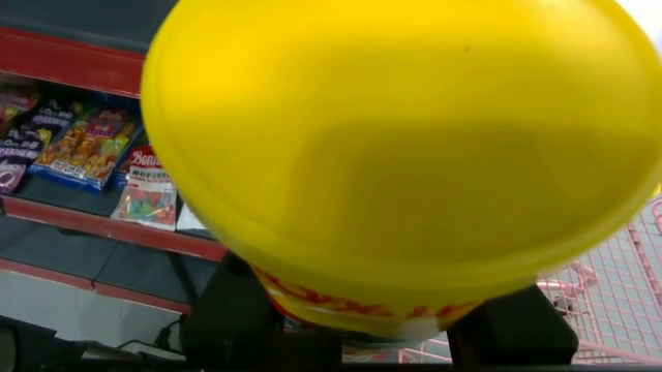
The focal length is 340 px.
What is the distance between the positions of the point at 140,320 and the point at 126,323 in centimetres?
3.7

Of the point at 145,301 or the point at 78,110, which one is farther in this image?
the point at 145,301

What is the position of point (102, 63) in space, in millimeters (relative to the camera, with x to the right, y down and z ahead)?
(-198, -109, 299)

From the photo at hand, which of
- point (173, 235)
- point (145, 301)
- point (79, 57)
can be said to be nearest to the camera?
point (79, 57)

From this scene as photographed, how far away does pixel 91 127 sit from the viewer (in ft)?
2.394

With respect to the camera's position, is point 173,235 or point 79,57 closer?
point 79,57

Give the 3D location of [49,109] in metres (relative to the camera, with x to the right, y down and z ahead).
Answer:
(-0.638, -0.180, 0.779)

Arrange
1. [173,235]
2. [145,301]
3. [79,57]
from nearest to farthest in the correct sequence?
[79,57], [173,235], [145,301]

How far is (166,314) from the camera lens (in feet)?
3.273

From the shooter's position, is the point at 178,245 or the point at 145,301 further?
the point at 145,301

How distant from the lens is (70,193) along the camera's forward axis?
67.6 cm

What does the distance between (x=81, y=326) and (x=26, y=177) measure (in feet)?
1.701

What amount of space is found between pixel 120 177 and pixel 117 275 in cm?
44.8

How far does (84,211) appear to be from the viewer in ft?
2.168

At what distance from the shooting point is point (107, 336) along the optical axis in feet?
3.204

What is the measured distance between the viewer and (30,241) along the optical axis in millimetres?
1029

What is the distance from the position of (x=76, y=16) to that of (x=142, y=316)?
0.919 meters

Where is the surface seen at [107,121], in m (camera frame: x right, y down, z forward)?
(-0.483, -0.144, 0.742)

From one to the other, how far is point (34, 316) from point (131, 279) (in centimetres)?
30.7

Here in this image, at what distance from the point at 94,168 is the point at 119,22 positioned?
1.557ft

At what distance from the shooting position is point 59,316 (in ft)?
3.247

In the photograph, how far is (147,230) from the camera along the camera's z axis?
0.655 m

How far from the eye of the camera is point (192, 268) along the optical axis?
3.305 feet
